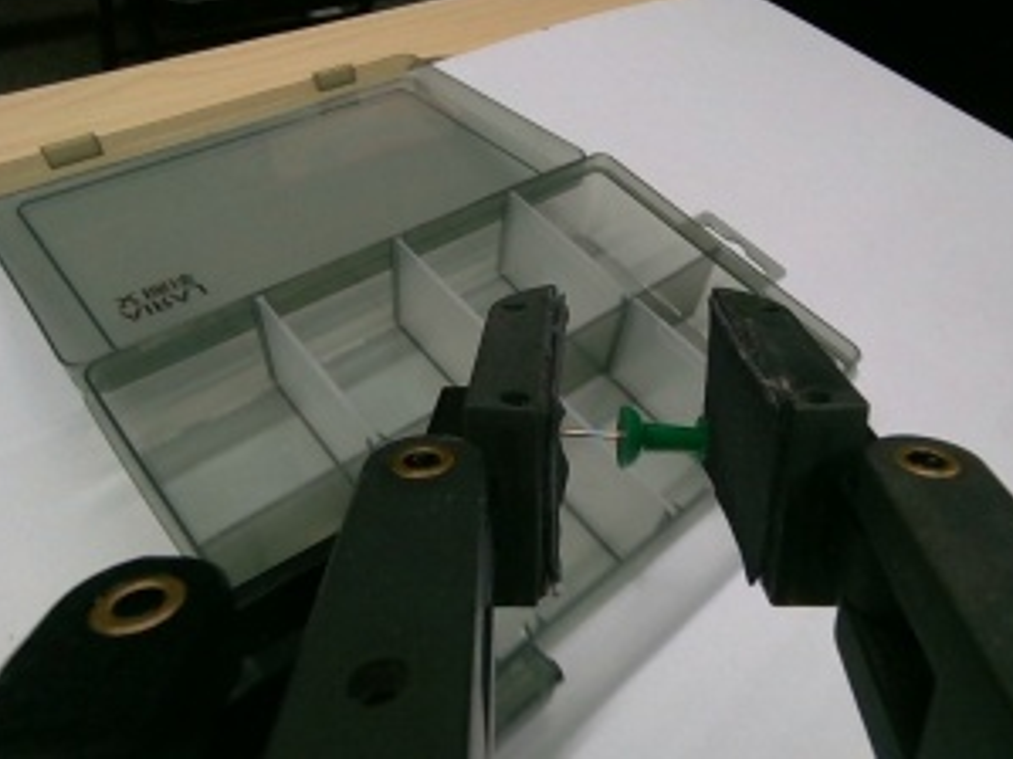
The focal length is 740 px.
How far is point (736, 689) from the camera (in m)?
0.208
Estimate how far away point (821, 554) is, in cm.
8.3
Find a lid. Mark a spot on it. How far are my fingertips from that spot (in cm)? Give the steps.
Where the fingertips would meet: pixel (622, 320), depth ≈ 10.8 cm
Lid: pixel (154, 221), depth ≈ 26.7 cm
Ahead = object depth − fingertip depth = 26.7 − 10.8 = 15.9 cm
Right of the fingertips ≈ -16.4 cm
Down from the fingertips ≈ -4.3 cm
Total distance = √(ahead² + right² + down²) = √(15.9² + (-16.4)² + (-4.3)²) = 23.2 cm
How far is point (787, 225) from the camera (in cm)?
35.5
